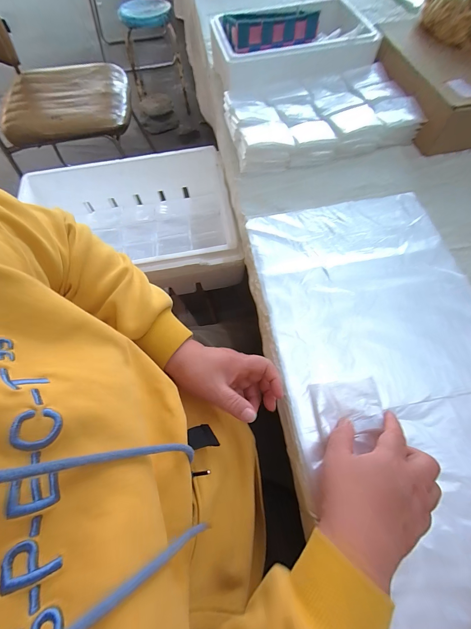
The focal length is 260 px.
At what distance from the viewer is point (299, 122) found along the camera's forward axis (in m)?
0.476

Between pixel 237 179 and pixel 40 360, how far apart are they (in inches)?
16.72

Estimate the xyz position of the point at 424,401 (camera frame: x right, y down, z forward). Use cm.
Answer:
(23.5, 10.7, 32.4)

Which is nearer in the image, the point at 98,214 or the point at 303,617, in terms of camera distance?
the point at 303,617

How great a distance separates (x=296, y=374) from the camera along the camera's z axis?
337mm

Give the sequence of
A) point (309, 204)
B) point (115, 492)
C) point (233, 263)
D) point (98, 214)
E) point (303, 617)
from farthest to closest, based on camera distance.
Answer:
point (98, 214), point (233, 263), point (309, 204), point (303, 617), point (115, 492)

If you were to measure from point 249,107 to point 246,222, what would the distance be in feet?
0.763

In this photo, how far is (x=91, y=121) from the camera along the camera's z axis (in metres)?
0.815

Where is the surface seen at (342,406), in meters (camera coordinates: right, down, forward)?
(0.129, 0.111, 0.317)

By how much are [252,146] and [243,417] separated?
1.363 feet

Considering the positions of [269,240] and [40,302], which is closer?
[40,302]

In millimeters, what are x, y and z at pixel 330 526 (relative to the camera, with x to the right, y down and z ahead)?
(84, 187, 231)

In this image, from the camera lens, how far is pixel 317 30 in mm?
547

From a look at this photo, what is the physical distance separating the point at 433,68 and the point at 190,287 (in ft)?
2.282

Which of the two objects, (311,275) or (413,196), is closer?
(311,275)

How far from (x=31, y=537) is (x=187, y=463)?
117 mm

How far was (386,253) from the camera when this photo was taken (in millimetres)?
406

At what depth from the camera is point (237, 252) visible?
0.500 m

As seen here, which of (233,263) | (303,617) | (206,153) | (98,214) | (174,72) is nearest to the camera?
(303,617)

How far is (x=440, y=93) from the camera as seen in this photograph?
480mm

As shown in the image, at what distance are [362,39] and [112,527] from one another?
0.842m

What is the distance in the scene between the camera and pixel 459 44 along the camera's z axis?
51.8cm

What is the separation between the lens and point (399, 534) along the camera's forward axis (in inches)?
8.98
